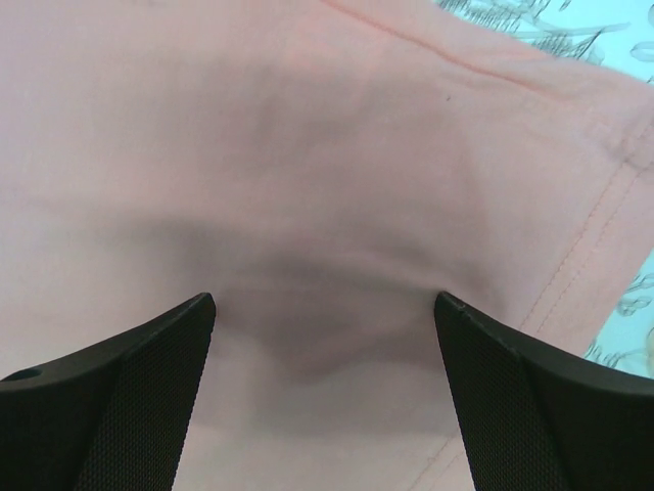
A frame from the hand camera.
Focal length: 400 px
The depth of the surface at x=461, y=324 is 0.120 m.
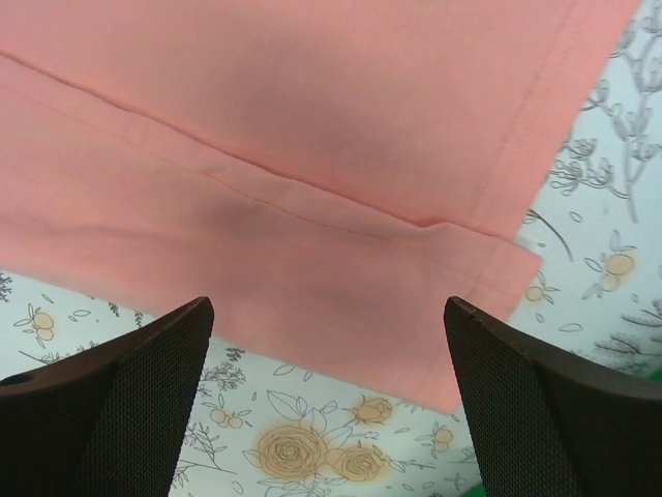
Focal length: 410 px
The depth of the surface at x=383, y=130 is 0.178 m.
